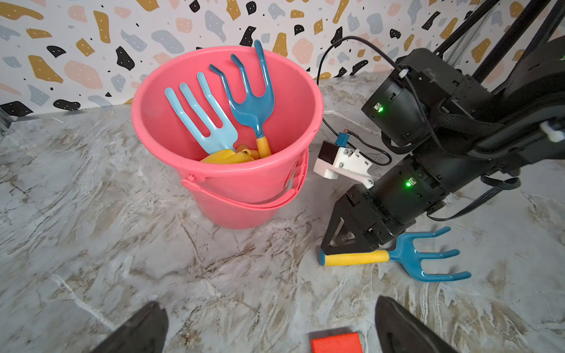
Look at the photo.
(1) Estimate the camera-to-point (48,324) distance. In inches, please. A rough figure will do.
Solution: 10
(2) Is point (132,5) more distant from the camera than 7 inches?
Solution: Yes
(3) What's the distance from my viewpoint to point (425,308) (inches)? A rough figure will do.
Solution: 12
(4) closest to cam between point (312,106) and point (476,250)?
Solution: point (312,106)
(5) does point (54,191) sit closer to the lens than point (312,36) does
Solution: Yes
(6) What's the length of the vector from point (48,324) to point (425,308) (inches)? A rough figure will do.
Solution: 20
